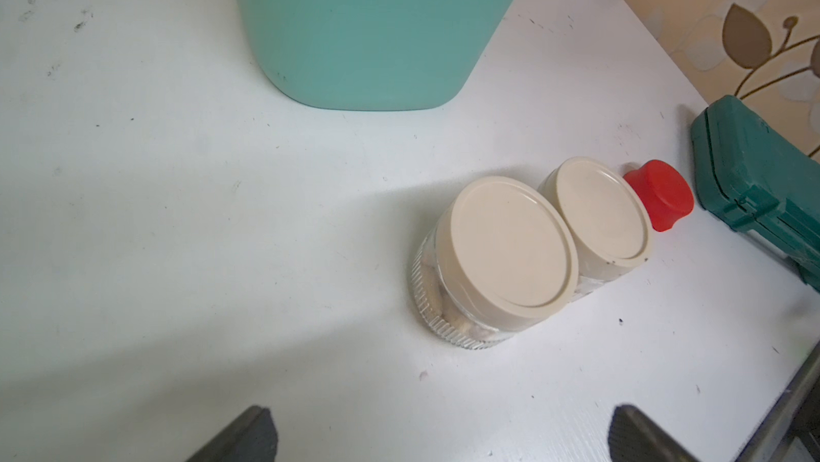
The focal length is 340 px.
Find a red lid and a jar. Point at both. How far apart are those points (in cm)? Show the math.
Red lid: at (656, 181), depth ~ 35.0 cm
Jar: at (493, 273), depth ~ 17.0 cm
Offset in the image plane ~ 20.5 cm
Depth offset = 35.0 - 17.0 = 18.0 cm
Straight-line distance = sqrt(offset in the image plane**2 + depth offset**2) = sqrt(20.5**2 + 18.0**2) = 27.3 cm
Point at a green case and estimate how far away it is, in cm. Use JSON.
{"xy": [762, 185], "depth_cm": 37.8}
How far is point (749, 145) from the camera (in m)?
0.417
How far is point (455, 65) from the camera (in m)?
0.270
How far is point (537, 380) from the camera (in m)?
0.231
